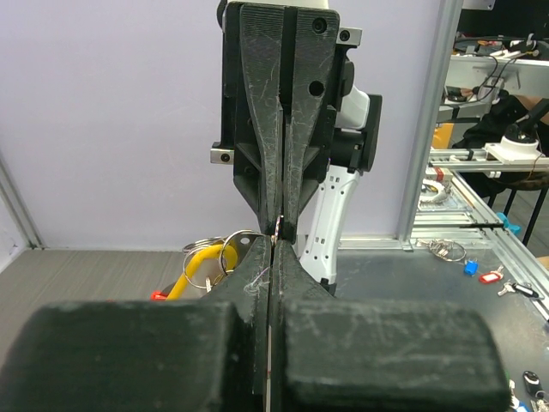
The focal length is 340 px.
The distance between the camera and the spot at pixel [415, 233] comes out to 89.4 centimetres.
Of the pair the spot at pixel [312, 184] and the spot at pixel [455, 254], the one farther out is the spot at pixel [455, 254].
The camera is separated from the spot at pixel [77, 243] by 93.7 centimetres.
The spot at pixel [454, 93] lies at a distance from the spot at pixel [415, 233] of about 39.7 centimetres.
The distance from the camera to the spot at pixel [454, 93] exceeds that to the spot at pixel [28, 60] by 22.0 centimetres.
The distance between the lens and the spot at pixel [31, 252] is 88.1 centimetres.
